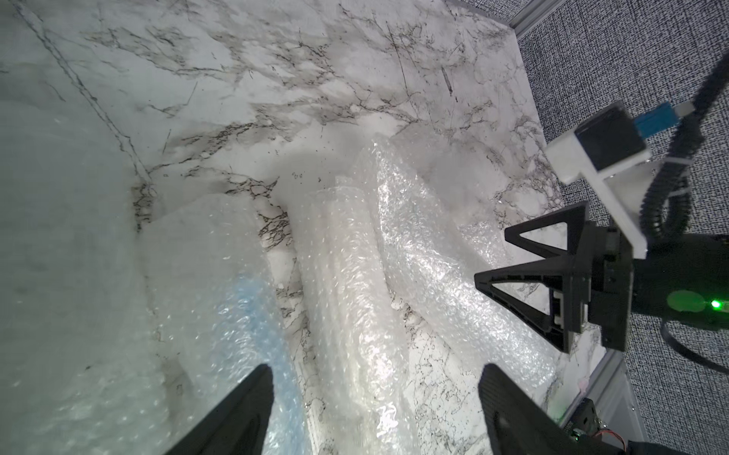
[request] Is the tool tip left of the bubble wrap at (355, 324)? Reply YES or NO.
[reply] NO
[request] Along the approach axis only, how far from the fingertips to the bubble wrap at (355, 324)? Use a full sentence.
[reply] The approach-axis offset between the TCP and the bubble wrap at (355, 324) is 78 mm.
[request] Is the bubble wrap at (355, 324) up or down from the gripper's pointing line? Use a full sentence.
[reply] For pointing at the bubble wrap at (355, 324), the required vertical shift in the end effector's frame is down.
